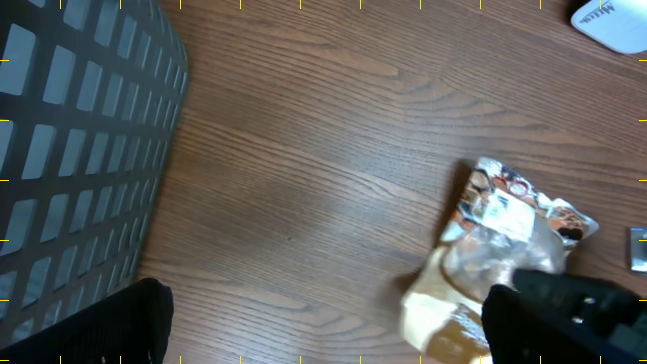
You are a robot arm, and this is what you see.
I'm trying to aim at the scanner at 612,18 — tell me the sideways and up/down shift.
Right: 298 millimeters, up: 76 millimeters

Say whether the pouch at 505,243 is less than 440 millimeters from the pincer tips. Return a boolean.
True

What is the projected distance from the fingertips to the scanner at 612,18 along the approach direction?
308 millimeters

